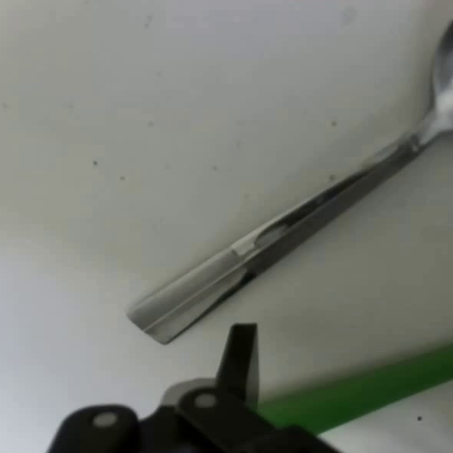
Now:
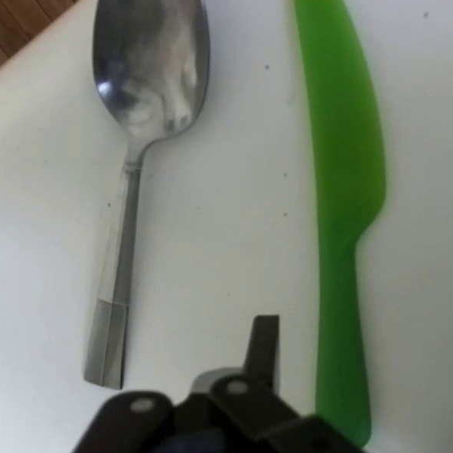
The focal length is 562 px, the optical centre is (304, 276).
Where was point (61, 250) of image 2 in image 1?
[34, 222]
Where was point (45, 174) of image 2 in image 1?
[5, 123]
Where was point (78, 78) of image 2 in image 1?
out of view
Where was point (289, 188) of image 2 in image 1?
[335, 143]
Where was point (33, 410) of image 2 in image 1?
[17, 405]
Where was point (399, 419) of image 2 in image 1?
out of view
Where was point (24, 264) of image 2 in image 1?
out of view
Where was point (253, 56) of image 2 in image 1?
out of view
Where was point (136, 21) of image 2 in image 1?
out of view
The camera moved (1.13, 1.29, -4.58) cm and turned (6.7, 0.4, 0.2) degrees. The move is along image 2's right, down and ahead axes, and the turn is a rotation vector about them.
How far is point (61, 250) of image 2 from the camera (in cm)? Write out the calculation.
Match in image 1: (34, 222)
Lens distortion: small
With the camera's turn undone = (34, 222) rotated by (-6.7, -0.4, -0.2) degrees = (30, 289)
Parallax in y = 289 - 250 = 39 px
Pixels from centre = 289 - 276 = 13 px
Depth = (focal length * move down - pixels from centre * move ahead) / parallax = (562 * 1.29 - 13 * (-4.58)) / 39 = (724.98 - (-59.54)) / 39 = 784.52 / 39 = 20.1 cm
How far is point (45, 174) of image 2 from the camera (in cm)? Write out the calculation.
Match in image 1: (5, 123)
Lens distortion: small
With the camera's turn undone = (5, 123) rotated by (-6.7, -0.4, -0.2) degrees = (7, 192)
Parallax in x = 7 - 45 = -38 px
Pixels from centre = 7 - 304 = -297 px
Depth = (focal length * move right - pixels from centre * move ahead) / parallax = (562 * 1.13 - (-297) * (-4.58)) / (-38) = (635.06 - 1360.26) / (-38) = -725.2 / (-38) = 19.1 cm
